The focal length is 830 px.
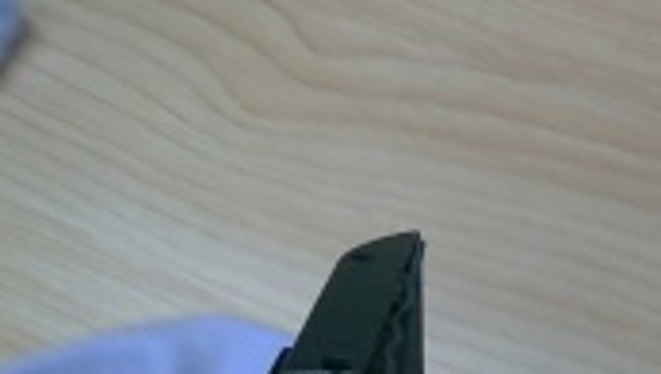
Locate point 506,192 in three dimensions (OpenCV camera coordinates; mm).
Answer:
(41, 1, 189)

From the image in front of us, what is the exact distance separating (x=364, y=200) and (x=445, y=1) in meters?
0.068

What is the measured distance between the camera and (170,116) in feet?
0.745

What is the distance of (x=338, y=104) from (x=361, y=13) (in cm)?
3.4

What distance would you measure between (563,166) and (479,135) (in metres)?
0.023

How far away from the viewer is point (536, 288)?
0.172 m

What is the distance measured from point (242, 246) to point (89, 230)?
3.8cm

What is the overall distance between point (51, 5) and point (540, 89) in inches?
5.78

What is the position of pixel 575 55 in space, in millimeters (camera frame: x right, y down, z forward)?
(63, -34, 209)

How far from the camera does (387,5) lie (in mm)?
235

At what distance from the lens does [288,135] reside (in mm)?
215

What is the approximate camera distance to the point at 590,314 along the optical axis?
6.51 inches

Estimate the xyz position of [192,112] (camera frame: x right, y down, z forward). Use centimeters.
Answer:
(-3.4, -1.9, 22.7)

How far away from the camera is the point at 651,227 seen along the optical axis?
0.174 metres

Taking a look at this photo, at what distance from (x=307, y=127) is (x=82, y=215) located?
5.7cm

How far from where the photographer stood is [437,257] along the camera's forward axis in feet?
0.600

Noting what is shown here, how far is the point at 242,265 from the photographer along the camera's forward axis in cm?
19.4

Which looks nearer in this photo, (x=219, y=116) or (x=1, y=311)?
(x=1, y=311)

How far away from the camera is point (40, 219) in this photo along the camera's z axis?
0.216m
